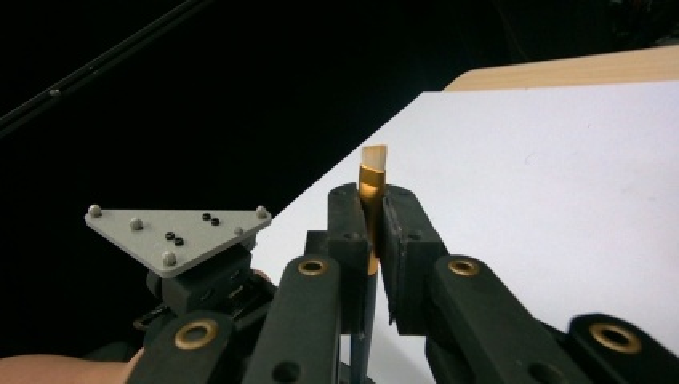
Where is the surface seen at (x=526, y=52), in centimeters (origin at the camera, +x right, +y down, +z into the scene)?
(76.6, -57.1, 141.5)

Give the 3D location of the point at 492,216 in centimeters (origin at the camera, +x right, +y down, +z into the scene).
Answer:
(13.5, 2.2, 30.4)

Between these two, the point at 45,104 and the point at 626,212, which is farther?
the point at 45,104

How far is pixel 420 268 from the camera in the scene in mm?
78

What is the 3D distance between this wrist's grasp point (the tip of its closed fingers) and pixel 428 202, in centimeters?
27.0

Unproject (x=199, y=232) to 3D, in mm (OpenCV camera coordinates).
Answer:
(-73, 22, 183)

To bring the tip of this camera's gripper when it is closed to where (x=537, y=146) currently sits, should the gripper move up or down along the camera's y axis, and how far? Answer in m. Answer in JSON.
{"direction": "up", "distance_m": 0.051}

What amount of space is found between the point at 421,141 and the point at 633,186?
10.00 inches

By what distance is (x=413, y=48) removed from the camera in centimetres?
151.2

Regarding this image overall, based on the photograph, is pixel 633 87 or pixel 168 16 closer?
pixel 633 87

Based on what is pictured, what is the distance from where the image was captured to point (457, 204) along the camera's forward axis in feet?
1.124

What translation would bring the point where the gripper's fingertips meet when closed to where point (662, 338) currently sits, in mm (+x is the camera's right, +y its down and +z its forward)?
(157, 69, 66)

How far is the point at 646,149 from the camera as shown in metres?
0.272

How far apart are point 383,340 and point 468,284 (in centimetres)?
22.5

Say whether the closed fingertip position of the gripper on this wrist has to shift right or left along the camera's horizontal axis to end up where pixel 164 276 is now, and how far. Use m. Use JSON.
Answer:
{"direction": "left", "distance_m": 0.090}

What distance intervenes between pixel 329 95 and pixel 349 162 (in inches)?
33.32

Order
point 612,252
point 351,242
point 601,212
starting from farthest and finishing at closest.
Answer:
point 601,212 > point 612,252 > point 351,242

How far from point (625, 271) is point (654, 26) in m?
1.664

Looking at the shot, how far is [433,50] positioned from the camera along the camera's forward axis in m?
1.526

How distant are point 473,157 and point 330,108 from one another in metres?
1.006

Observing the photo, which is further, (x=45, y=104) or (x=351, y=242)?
(x=45, y=104)

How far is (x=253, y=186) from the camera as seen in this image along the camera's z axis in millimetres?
1218

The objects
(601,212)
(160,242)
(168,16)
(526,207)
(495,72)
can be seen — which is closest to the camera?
(160,242)

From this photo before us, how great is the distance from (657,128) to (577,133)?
57 millimetres

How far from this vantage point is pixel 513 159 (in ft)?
1.146

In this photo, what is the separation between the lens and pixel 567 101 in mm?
373

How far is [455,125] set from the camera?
465 millimetres
